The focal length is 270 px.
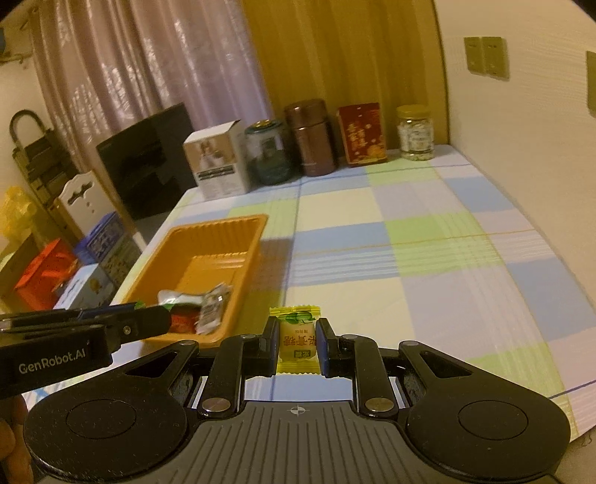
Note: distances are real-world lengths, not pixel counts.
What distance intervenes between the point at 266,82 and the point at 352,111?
253 mm

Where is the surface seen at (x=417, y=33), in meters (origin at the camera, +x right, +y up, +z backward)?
(0.324, 0.603, -0.511)

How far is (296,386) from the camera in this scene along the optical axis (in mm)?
300

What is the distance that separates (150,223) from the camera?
1061 millimetres

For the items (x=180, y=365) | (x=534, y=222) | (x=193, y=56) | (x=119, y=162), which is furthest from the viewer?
(x=193, y=56)

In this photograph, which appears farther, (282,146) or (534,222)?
(282,146)

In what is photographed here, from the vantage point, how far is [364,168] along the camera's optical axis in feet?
2.267

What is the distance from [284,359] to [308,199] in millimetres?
532

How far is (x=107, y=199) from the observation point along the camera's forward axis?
53.73 inches

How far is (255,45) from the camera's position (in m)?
0.577

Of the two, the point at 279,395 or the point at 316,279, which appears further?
the point at 316,279

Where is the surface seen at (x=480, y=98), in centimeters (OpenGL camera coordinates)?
(42.3, 36.5, -45.7)

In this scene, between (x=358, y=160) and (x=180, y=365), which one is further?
(x=358, y=160)

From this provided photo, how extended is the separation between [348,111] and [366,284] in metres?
0.448

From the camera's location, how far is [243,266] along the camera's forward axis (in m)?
0.390

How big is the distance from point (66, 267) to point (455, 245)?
1.384m

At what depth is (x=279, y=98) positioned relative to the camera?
0.676m

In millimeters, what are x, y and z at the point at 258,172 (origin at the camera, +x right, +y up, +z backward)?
(-103, 231, -725)

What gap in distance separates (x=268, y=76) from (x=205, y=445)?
795mm

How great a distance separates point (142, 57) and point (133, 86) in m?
0.200

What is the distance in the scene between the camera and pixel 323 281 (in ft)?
1.384

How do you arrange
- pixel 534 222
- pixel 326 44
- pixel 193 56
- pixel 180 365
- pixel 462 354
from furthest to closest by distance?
pixel 193 56 → pixel 326 44 → pixel 534 222 → pixel 462 354 → pixel 180 365

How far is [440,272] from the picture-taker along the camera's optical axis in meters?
0.372
